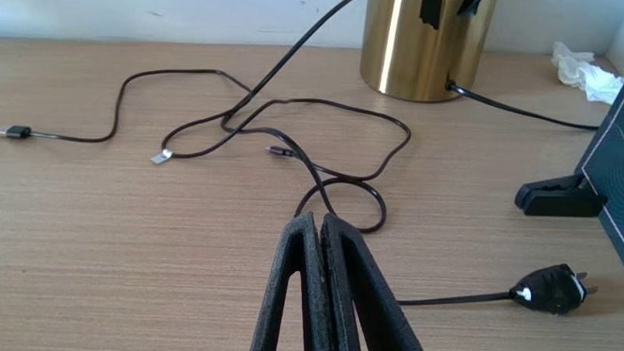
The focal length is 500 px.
Query: I'm curious how wide the black clip is. Use a full sentence.
Result: The estimated width of the black clip is 3.2 cm.
Query: Looking at this photo, is the black clip or the black plug farther from where the picture was taken? Use a full sentence.
Result: Of the black clip and the black plug, the one farther from the camera is the black clip.
Query: Determine the length of the black clip. Use a full sentence.
Result: Measured end to end, the black clip is approximately 7.4 cm.
